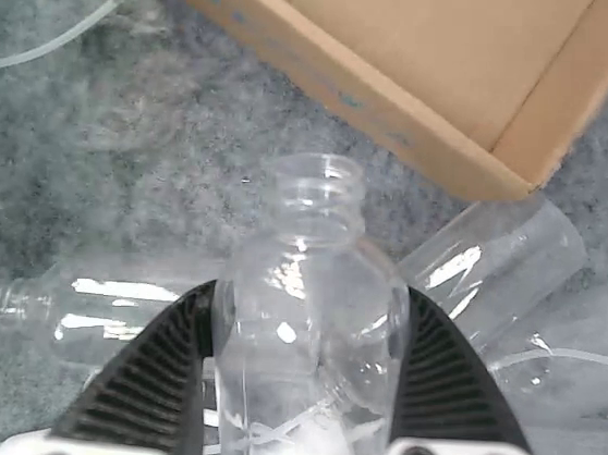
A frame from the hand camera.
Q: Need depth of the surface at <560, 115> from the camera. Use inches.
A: approx. 6.6 inches
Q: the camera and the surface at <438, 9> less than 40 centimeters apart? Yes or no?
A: yes
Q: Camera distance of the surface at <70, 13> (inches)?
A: approx. 7.6 inches
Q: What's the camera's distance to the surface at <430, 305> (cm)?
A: approx. 12.3 centimeters
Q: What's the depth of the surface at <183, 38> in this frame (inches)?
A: approx. 7.7 inches
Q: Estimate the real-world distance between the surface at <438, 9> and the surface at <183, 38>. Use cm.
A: approx. 10.4 centimeters
